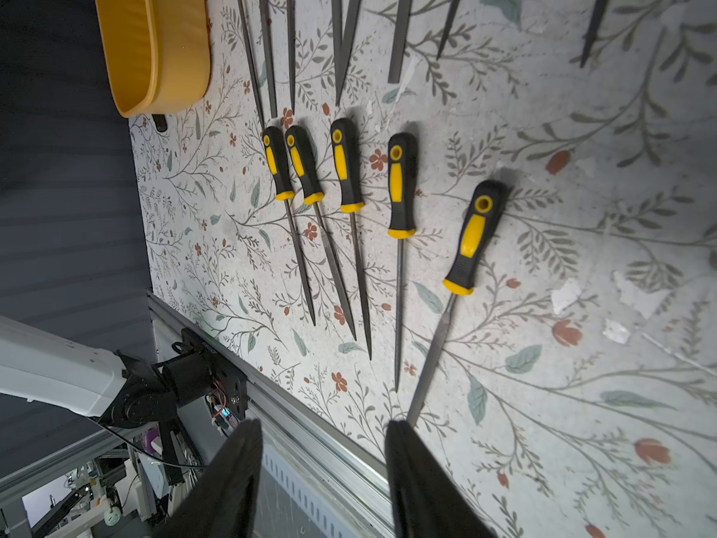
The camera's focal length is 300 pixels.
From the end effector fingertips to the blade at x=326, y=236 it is 6.9 in.
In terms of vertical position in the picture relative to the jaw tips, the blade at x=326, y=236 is further up.
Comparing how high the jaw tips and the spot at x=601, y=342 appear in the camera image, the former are lower.
